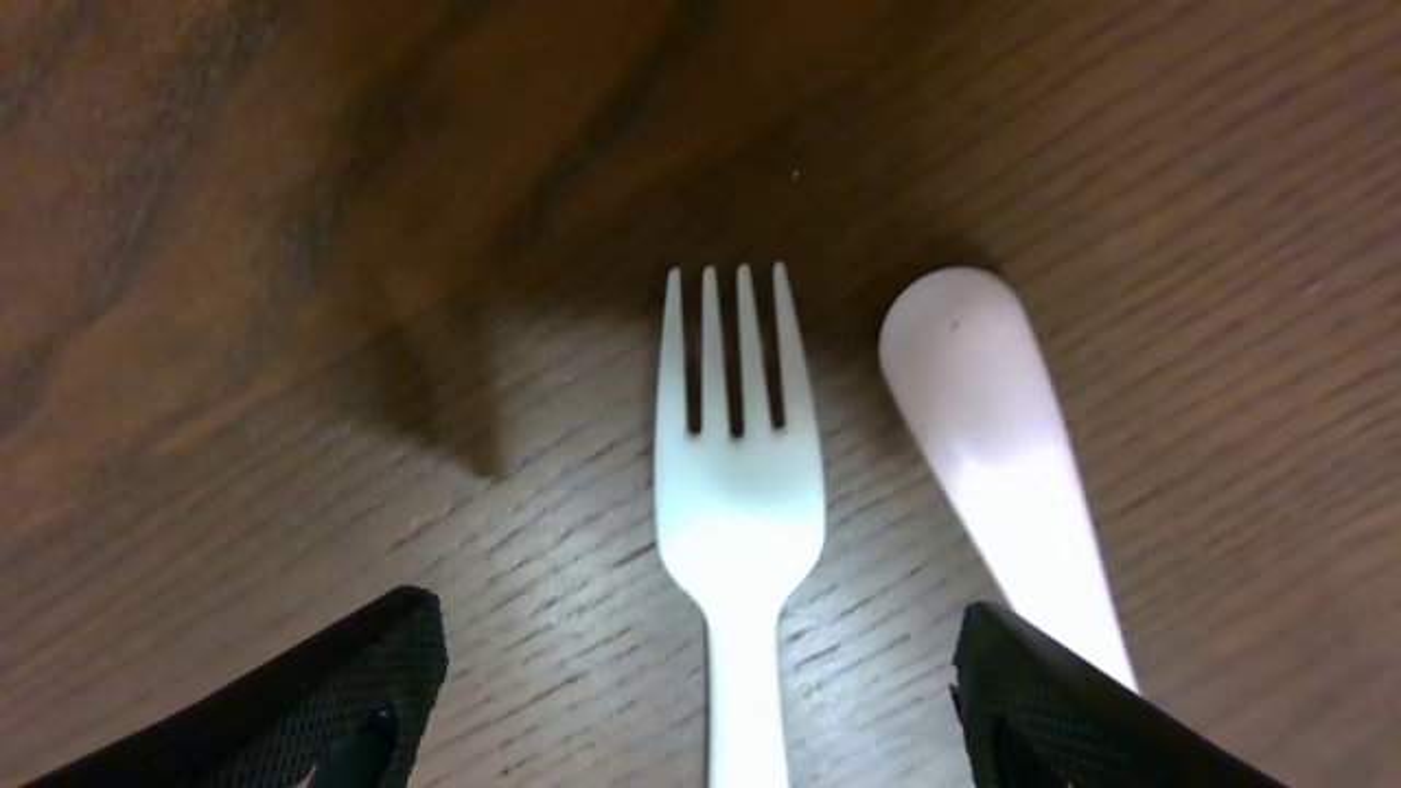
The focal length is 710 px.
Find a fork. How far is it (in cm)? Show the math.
Position in the image: (740, 502)
Opposite edges: (657, 525), (824, 525)
Size in pixels = 824 - 657 = 167 px
Physical size: about 2.6 cm
Distance from the camera = focal length * physical size / size in pixels = 710 * 2.6 / 167 = 11.1 cm
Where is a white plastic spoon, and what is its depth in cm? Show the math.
Position in the image: (959, 353)
Opposite edges: (957, 509), (1075, 467)
Size in pixels = sqrt((1075 - 957)^2 + (509 - 467)^2) = 125 px
Physical size: about 1.9 cm
Distance from the camera = focal length * physical size / size in pixels = 710 * 1.9 / 125 = 10.8 cm
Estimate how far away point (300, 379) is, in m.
0.108
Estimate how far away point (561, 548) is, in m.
0.118
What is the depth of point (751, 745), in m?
0.132
